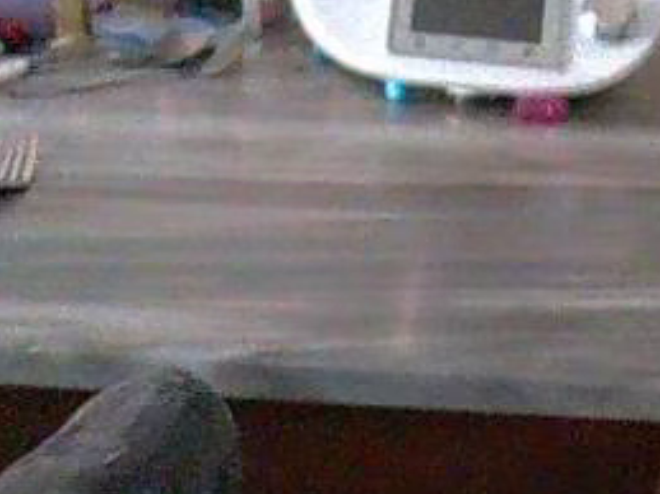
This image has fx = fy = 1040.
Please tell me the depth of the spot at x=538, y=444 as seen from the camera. 37.6 cm
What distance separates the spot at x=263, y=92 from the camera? 72.7 cm
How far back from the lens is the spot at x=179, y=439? 8.9 cm
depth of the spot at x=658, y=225 50.4 cm
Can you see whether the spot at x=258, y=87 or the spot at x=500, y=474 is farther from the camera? the spot at x=258, y=87
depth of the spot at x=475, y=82 70.0 cm
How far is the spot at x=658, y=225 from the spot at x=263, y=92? 31.7 cm
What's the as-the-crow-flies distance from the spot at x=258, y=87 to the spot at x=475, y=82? 14.8 cm
